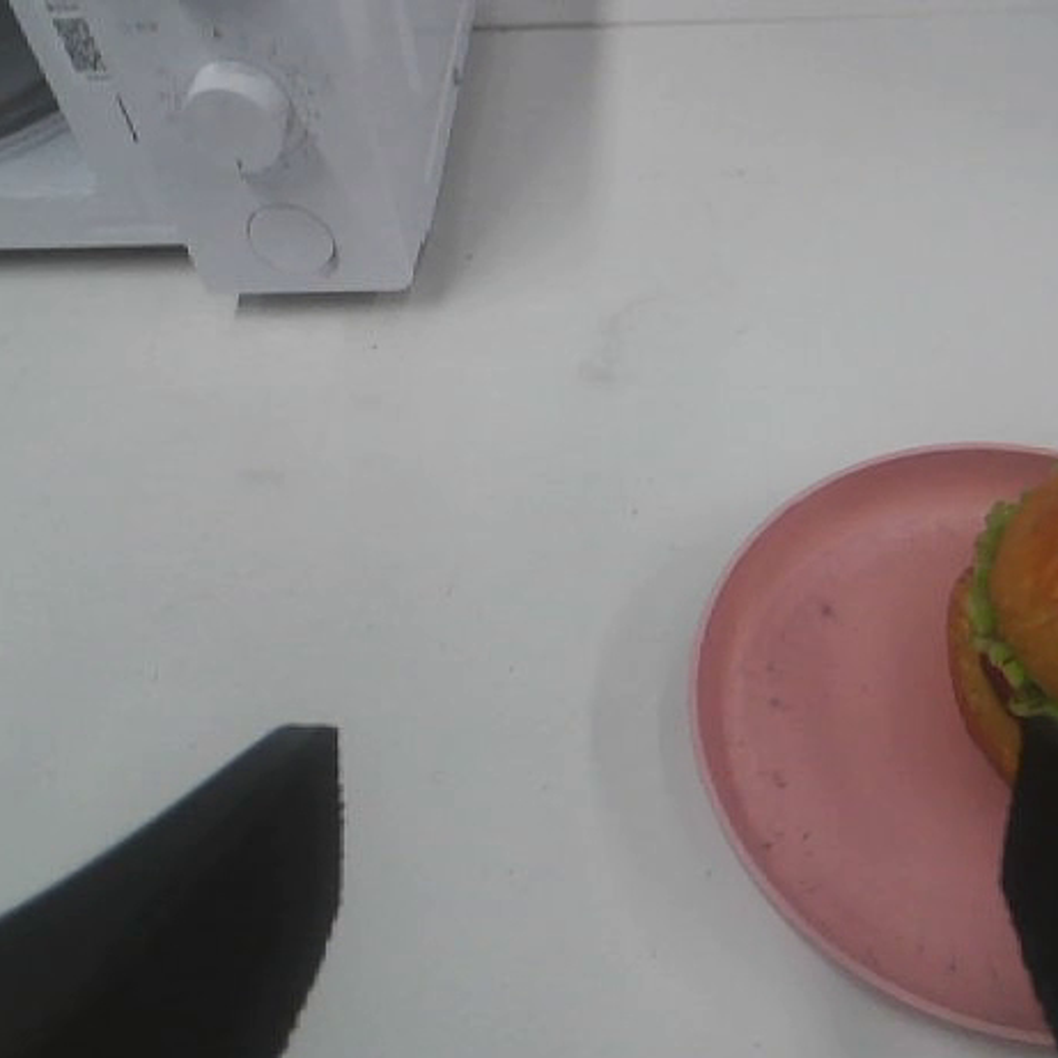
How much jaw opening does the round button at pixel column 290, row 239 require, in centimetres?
about 3.6 cm
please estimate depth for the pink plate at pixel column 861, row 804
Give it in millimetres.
about 361 mm
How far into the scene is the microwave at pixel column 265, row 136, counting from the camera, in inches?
about 17.1 in
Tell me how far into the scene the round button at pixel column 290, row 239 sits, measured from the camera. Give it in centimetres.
about 49.0 cm
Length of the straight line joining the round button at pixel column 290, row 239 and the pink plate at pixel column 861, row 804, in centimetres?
about 33.0 cm
